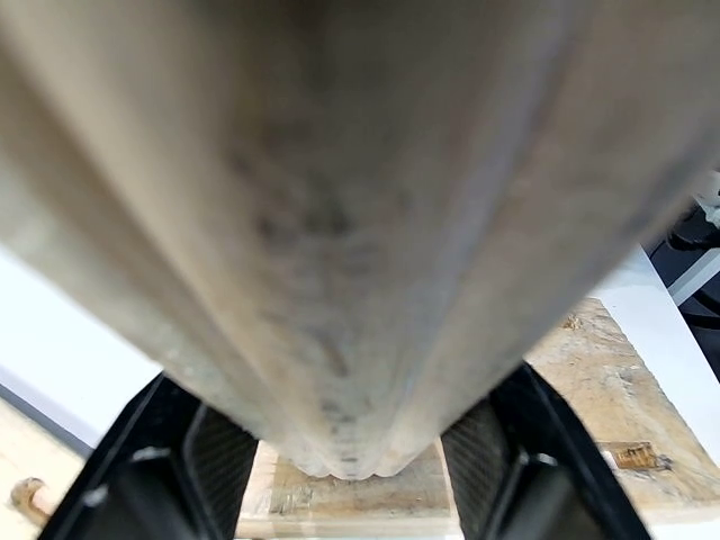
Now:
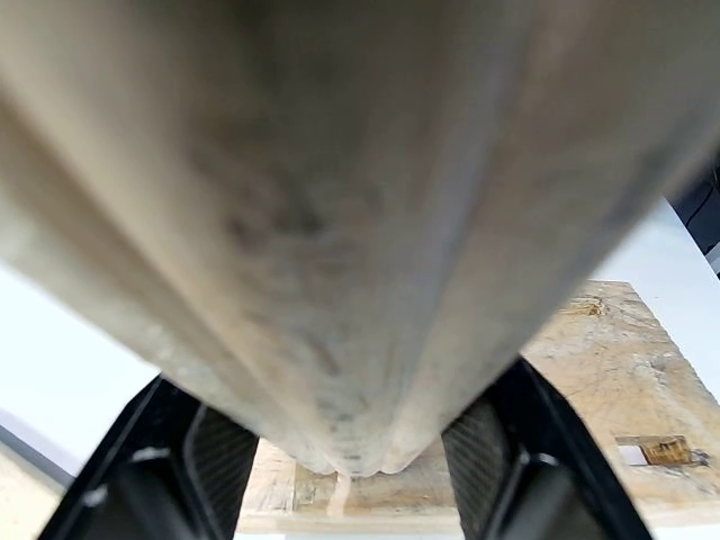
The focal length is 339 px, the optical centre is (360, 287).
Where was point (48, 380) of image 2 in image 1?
[39, 340]
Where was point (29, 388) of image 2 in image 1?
[20, 346]
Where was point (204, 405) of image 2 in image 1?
on the gripper
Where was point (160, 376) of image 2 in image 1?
on the gripper
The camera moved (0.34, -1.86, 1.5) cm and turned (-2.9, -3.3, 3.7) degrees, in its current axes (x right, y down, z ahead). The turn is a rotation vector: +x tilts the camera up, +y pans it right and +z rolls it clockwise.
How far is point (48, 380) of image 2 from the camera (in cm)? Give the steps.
Match in image 1: (39, 340)
Lens distortion: small
With the camera's turn undone = (39, 340) rotated by (2.9, 3.3, -3.7) degrees = (80, 339)
Parallax in y = 339 - 380 = -41 px
Pixels from centre = 339 - 287 = 52 px
Depth = (focal length * move down - pixels from centre * move ahead) / parallax = (339 * (-1.86) - 52 * 1.5) / (-41) = (-630.54 - 78) / (-41) = -708.54 / (-41) = 17.3 cm
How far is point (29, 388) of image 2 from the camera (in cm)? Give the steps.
Match in image 1: (20, 346)
Lens distortion: small
With the camera's turn undone = (20, 346) rotated by (2.9, 3.3, -3.7) degrees = (63, 346)
Parallax in y = 346 - 388 = -42 px
Pixels from centre = 346 - 287 = 59 px
Depth = (focal length * move down - pixels from centre * move ahead) / parallax = (339 * (-1.86) - 59 * 1.5) / (-42) = (-630.54 - 88.5) / (-42) = -719.04 / (-42) = 17.1 cm
